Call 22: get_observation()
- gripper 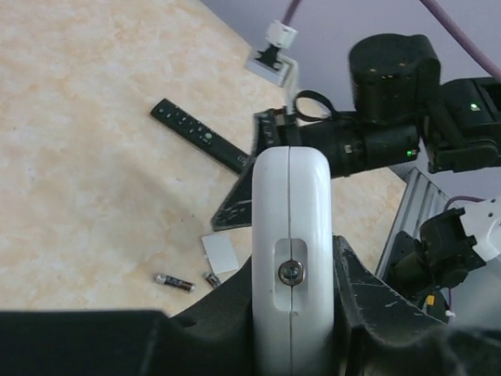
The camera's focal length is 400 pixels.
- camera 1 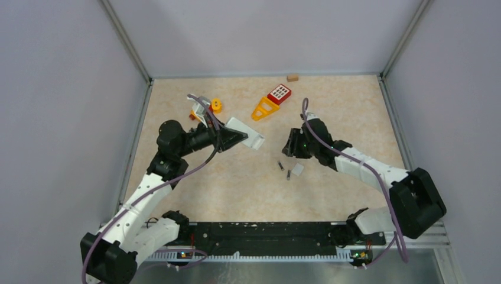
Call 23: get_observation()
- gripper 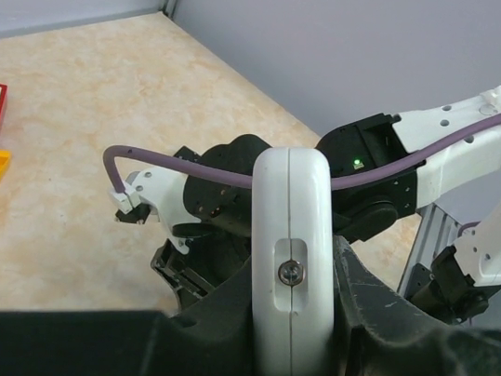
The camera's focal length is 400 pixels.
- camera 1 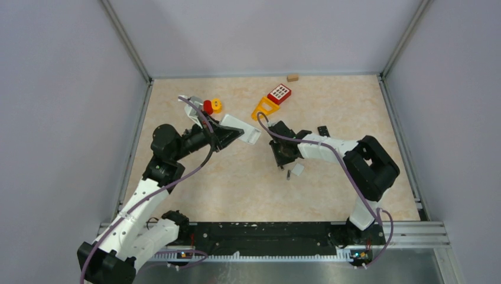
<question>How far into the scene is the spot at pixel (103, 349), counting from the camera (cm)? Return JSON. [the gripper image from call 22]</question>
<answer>{"value_cm": 3.4}</answer>
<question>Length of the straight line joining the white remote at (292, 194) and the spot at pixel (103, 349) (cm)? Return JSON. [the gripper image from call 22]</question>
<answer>{"value_cm": 5.6}</answer>
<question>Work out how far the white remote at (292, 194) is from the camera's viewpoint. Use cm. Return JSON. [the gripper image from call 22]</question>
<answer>{"value_cm": 8.5}</answer>
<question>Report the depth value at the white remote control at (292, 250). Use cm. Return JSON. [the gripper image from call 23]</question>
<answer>{"value_cm": 8.2}</answer>
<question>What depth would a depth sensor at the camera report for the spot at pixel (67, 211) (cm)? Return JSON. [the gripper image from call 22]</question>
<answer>{"value_cm": 44.2}</answer>
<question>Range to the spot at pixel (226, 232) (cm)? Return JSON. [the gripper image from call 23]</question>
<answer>{"value_cm": 35.3}</answer>
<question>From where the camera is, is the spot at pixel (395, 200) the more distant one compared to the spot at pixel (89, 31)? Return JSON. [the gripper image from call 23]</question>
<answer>{"value": false}</answer>
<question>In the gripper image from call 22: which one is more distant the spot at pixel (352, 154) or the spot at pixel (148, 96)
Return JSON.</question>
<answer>{"value": "spot at pixel (148, 96)"}</answer>
